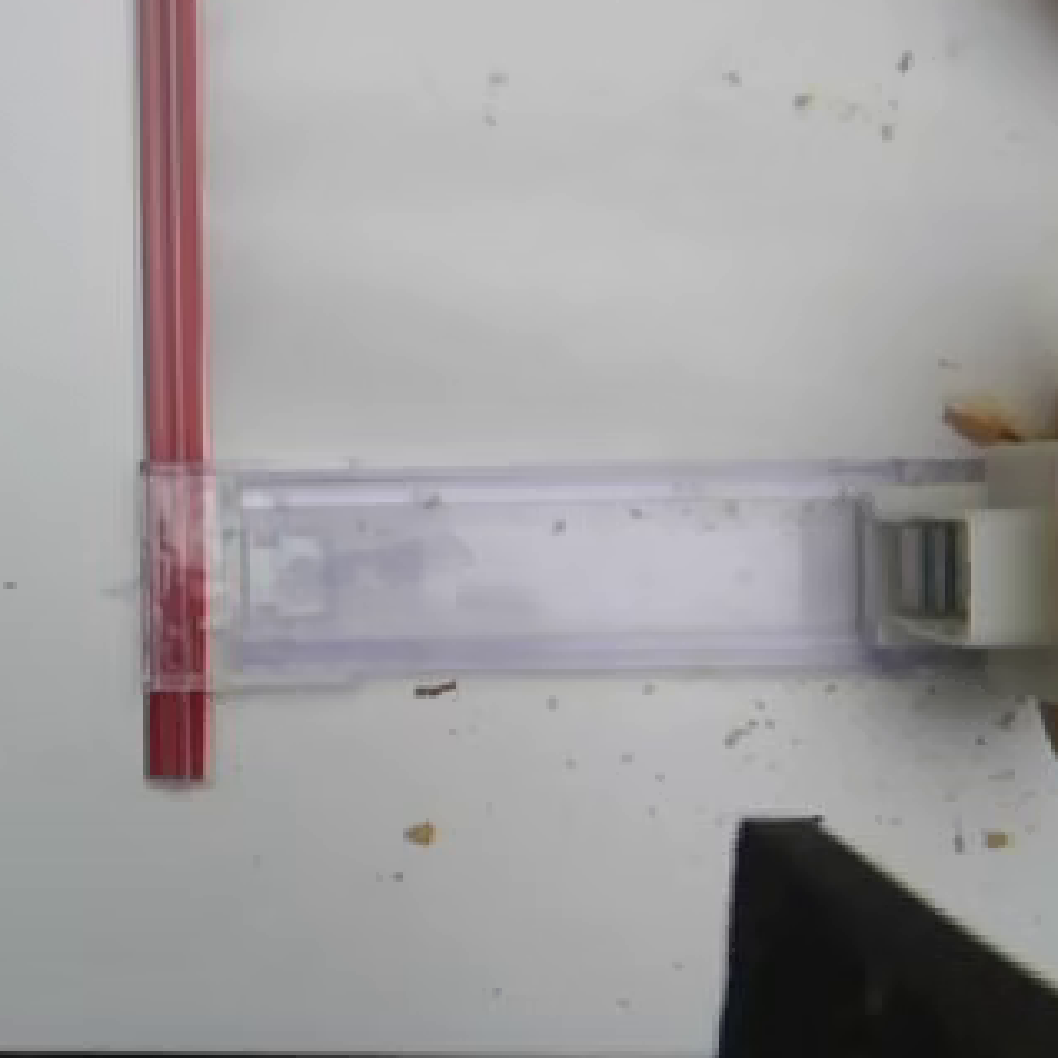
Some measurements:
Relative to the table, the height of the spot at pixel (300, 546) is 0.000 meters.
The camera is 0.278 meters above the table.
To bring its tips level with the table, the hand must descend 0.159 meters.
